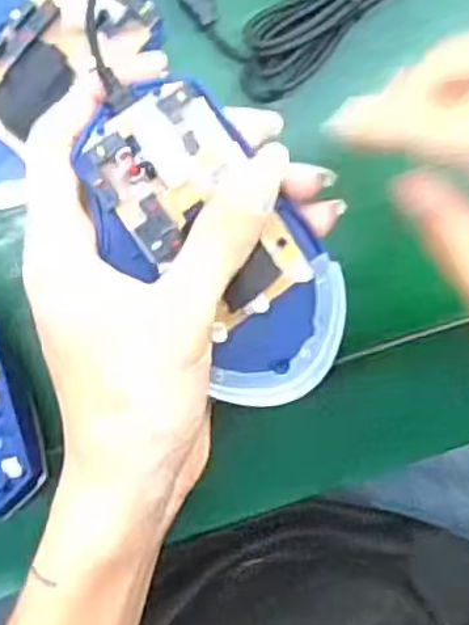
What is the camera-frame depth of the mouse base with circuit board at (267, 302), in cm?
26.6
